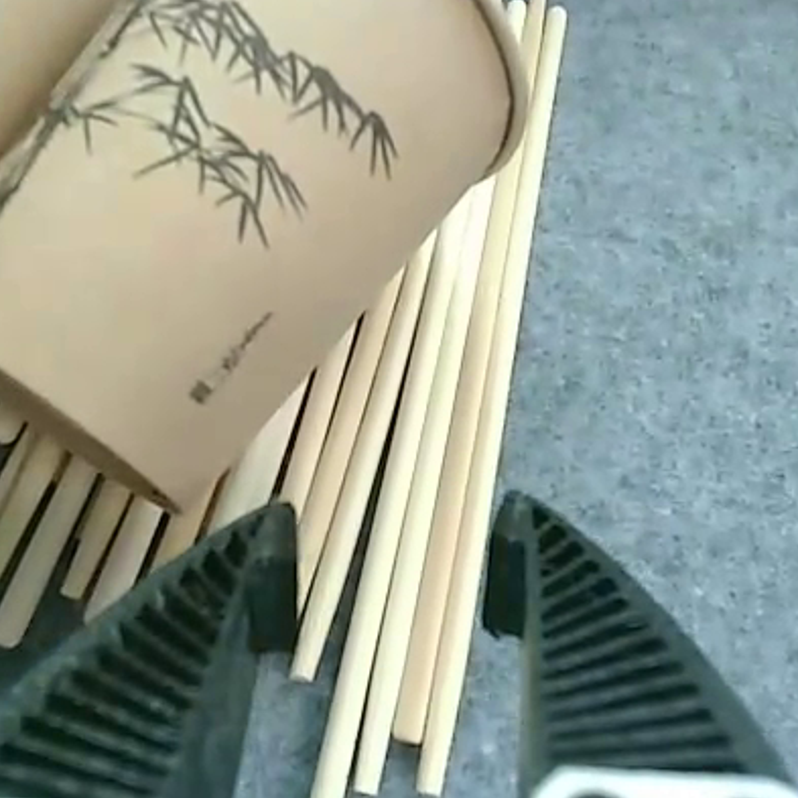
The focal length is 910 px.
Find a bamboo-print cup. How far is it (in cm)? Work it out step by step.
Pixel: (301, 84)
Opposite edges: (86, 65), (384, 280)
Size in the image = √((384 - 86)² + (280 - 65)²) = 367 px
True size ≈ 5.4 cm
Distance from the camera = focal length · true size / size in the image = 910 · 5.4 / 367 = 13.4 cm
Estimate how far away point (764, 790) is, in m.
0.076
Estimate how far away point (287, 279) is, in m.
0.130
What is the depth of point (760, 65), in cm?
24.1
